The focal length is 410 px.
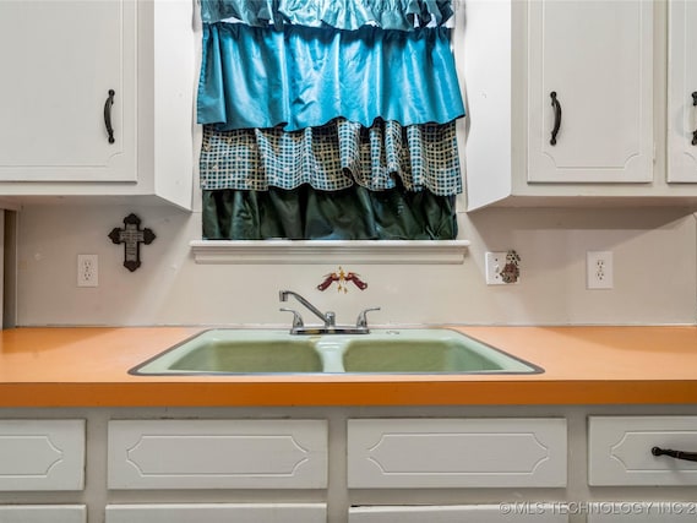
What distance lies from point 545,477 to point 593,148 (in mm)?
867

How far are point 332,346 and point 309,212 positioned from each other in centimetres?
48

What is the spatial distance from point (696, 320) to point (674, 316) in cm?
8

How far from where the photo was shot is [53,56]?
106 centimetres

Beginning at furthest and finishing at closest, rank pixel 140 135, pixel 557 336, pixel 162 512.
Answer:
pixel 557 336
pixel 140 135
pixel 162 512

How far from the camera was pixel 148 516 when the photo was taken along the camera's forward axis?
77cm

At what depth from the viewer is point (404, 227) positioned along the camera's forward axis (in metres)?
1.48

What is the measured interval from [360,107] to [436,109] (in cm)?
27

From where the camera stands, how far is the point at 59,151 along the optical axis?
42.1 inches

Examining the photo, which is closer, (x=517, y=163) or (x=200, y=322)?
(x=517, y=163)

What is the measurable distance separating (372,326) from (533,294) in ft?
1.91

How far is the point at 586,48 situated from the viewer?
116 centimetres

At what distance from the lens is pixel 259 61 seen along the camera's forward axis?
4.69 feet

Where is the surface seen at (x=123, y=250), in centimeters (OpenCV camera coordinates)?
(-78, -4, 139)

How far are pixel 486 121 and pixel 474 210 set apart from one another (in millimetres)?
292

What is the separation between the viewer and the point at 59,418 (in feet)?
2.51

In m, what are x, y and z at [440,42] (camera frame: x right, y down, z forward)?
(0.33, -0.78, 1.48)

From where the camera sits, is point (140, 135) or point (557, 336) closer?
point (140, 135)

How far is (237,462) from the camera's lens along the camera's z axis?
0.78 m

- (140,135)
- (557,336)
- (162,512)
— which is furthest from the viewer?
(557,336)

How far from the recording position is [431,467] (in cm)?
81

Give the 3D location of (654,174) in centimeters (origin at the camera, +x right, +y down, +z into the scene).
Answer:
(86, -24, 119)

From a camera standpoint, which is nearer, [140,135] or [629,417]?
[629,417]
